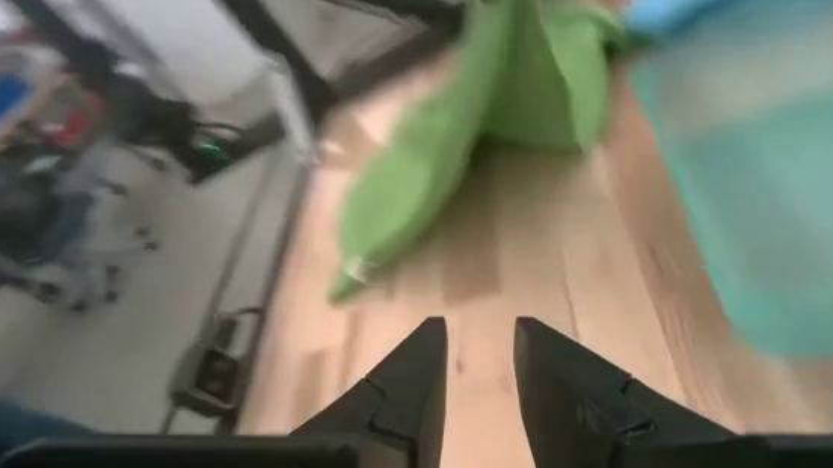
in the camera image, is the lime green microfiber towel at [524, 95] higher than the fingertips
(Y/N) Y
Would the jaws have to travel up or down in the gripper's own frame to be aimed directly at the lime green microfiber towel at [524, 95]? up
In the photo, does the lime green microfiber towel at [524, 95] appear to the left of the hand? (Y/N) N
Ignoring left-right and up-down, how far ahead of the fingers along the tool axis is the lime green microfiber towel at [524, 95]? roughly 0.262 metres
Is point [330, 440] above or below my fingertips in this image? below
